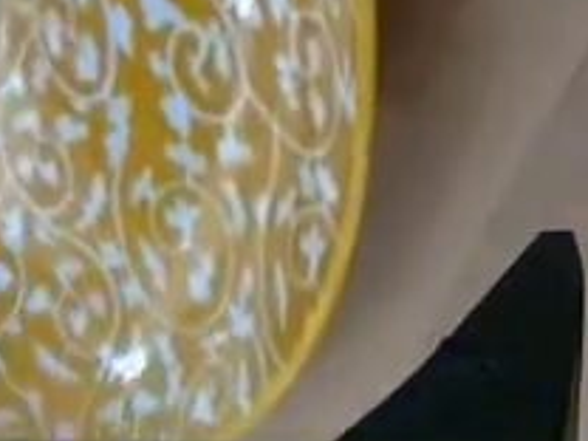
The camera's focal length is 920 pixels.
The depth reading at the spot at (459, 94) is 14.1 centimeters.
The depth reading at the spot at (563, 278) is 9.0 centimeters.
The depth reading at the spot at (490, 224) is 14.4 centimeters.
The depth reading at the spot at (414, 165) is 15.1 centimeters.
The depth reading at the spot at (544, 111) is 13.1 centimeters.
